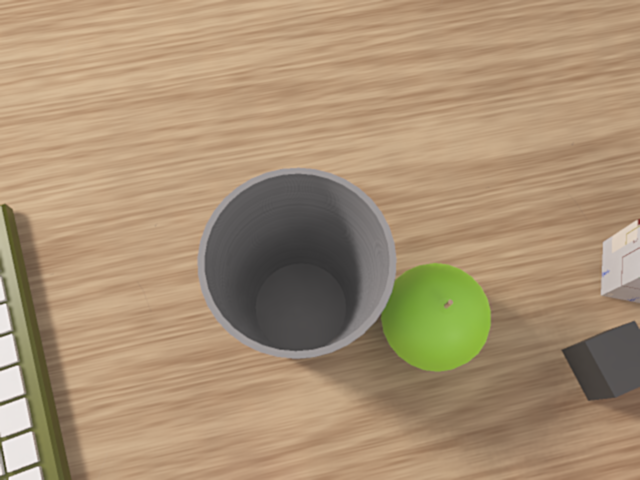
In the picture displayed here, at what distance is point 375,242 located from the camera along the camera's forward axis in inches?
10.81

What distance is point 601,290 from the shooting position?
0.363m

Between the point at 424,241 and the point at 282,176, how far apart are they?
13.8 cm

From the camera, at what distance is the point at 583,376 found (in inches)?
13.26

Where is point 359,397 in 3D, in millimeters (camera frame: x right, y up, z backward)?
(23, -93, -341)

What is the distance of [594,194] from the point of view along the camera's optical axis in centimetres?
38.5

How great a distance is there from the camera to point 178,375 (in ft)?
1.126

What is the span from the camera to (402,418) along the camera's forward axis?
1.107ft

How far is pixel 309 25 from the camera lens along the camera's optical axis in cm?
42.5

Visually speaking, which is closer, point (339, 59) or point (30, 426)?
point (30, 426)

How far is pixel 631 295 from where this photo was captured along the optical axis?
35.1 centimetres

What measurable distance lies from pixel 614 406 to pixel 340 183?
0.220 meters

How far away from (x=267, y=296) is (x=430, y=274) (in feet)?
0.338

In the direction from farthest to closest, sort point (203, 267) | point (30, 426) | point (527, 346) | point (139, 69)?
point (139, 69) → point (527, 346) → point (30, 426) → point (203, 267)

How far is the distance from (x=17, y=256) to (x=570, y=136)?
371 millimetres

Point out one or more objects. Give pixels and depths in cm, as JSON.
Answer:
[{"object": "cup", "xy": [296, 263], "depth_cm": 36.2}]

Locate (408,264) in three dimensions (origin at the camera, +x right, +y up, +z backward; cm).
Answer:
(5.6, -1.6, -36.8)
